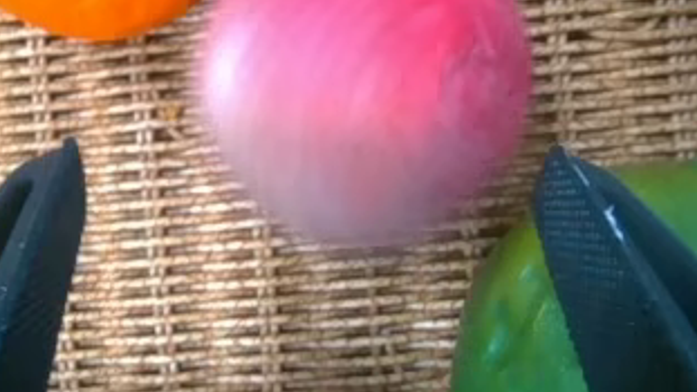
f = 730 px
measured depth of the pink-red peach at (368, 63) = 0.137 m
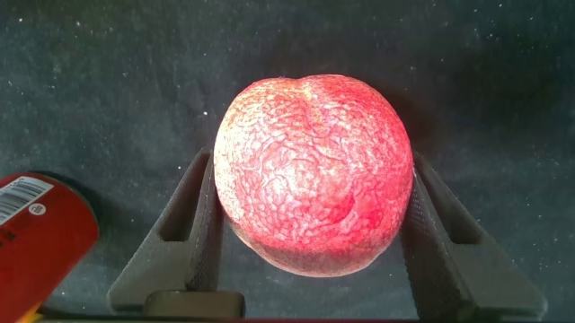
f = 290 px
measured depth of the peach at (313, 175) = 0.086 m
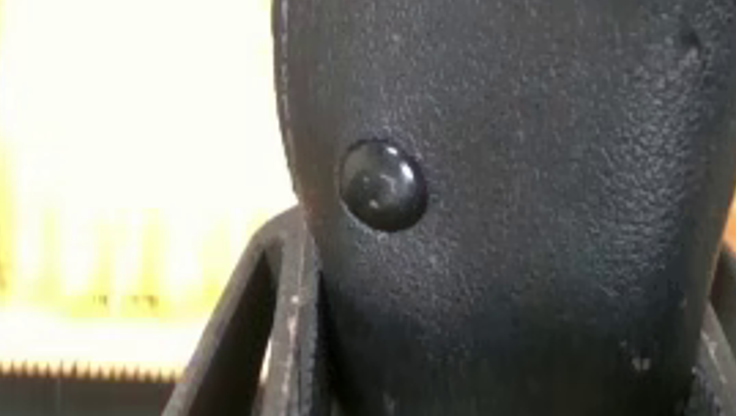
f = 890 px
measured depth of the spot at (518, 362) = 0.094 m
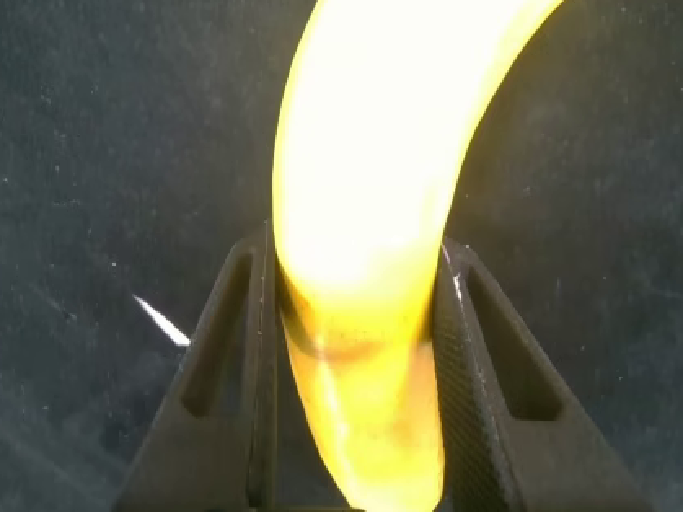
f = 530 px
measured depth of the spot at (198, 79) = 0.110 m
